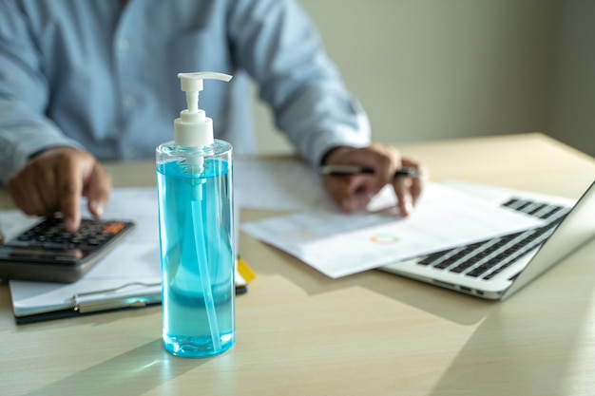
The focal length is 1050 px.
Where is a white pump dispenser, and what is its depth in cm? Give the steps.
Location: (193, 115)
Endpoints: (189, 147), (201, 72)
Size in the image = sqrt((201 - 189)^2 + (147 - 72)^2) = 76 px
Physical size ≈ 5.6 cm
Depth = focal length * physical size / size in the image = 1050 * 5.6 / 76 = 77.4 cm
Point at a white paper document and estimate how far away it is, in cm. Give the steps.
Location: (388, 231)
Endpoints: (245, 231), (542, 222)
Size in the image = sqrt((542 - 245)^2 + (231 - 222)^2) = 297 px
Physical size ≈ 29.8 cm
Depth = focal length * physical size / size in the image = 1050 * 29.8 / 297 = 105.4 cm
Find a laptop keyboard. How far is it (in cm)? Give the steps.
Location: (499, 247)
Endpoints: (419, 264), (569, 209)
Size in the image = sqrt((569 - 419)^2 + (264 - 209)^2) = 160 px
Physical size ≈ 15.0 cm
Depth = focal length * physical size / size in the image = 1050 * 15.0 / 160 = 98.4 cm
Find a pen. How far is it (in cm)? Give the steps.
Location: (365, 171)
Endpoints: (320, 169), (420, 173)
Size in the image = sqrt((420 - 320)^2 + (173 - 169)^2) = 100 px
Physical size ≈ 11.1 cm
Depth = focal length * physical size / size in the image = 1050 * 11.1 / 100 = 116.5 cm
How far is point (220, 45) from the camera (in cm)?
153.2
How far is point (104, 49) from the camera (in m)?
1.480
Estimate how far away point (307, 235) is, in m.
1.050
